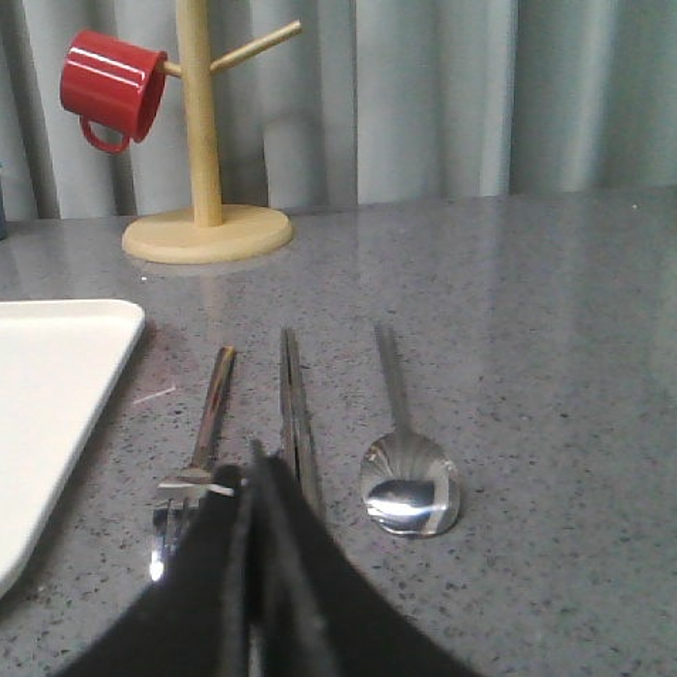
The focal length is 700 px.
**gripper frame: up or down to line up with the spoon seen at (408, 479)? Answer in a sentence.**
In the gripper frame, the vertical direction toward the spoon seen at (408, 479) is down.

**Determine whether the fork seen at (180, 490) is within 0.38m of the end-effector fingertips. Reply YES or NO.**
YES

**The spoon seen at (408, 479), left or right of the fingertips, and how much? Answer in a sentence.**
The left/right gap between the gripper fingers and the spoon seen at (408, 479) measures 6.1cm right.

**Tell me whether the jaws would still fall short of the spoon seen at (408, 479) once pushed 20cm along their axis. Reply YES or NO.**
NO

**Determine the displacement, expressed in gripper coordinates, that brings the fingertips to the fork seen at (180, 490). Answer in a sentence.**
In the gripper's frame, the offset from the fingertips to the fork seen at (180, 490) is 2.8cm left, 8.8cm down and 13.8cm forward.

